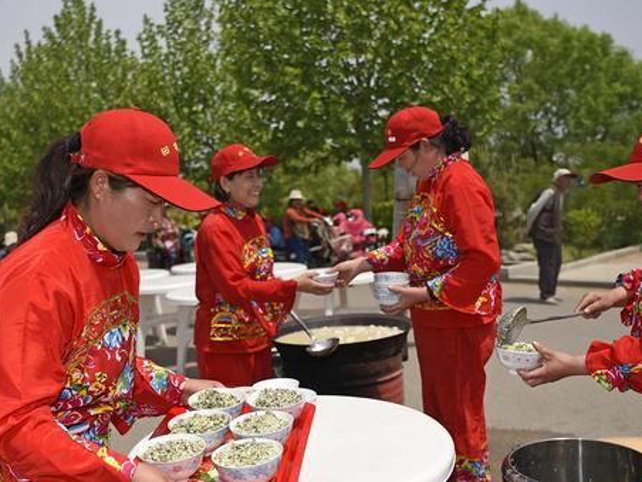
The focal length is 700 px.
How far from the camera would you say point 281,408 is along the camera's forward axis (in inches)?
93.3

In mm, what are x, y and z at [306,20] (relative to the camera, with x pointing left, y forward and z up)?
(330, 15476, 4910)

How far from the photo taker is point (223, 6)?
16.4 metres

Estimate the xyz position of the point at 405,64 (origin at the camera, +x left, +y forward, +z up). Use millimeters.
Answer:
(-1841, 15043, 3835)

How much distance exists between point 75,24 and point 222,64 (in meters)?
9.39

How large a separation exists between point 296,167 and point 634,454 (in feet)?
54.1

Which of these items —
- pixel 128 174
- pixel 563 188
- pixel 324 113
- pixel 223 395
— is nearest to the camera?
pixel 128 174

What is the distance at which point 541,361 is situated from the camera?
95.8 inches

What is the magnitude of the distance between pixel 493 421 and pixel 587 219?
13873 millimetres

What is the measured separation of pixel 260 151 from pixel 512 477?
1488 centimetres

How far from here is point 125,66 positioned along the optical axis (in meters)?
23.1

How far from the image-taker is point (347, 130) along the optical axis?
50.3ft

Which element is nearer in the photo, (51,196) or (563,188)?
(51,196)

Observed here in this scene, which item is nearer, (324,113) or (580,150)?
(324,113)

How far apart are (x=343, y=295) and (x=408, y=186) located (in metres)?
3.50

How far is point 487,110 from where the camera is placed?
16266 mm

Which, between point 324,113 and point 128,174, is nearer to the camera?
point 128,174

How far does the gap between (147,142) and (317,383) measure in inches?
84.8

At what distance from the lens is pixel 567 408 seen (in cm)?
589

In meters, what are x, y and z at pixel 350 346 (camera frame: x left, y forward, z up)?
(-0.15, 3.65, -0.55)

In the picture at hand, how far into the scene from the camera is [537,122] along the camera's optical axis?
38230 mm

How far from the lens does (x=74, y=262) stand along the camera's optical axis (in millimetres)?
1846

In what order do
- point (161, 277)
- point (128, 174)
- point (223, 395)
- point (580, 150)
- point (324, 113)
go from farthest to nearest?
point (580, 150) > point (324, 113) > point (161, 277) > point (223, 395) > point (128, 174)
